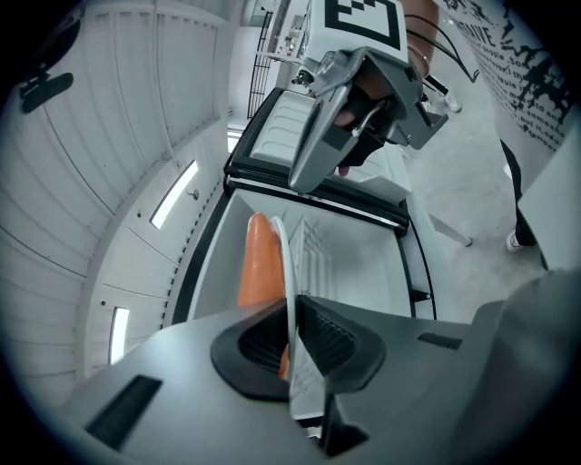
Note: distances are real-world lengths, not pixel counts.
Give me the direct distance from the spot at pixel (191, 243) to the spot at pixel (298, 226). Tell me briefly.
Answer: 3.40 meters or so.
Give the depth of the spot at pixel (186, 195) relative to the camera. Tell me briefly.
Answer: Approximately 2.32 meters.
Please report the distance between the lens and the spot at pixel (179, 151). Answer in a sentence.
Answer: I'd estimate 1.51 meters.
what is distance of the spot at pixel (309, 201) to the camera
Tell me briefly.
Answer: About 0.28 meters.
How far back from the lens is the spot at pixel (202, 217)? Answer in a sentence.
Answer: The depth is 3.13 meters.
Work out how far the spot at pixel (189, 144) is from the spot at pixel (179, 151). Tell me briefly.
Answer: approx 0.29 meters
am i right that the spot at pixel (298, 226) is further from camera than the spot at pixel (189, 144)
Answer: No.
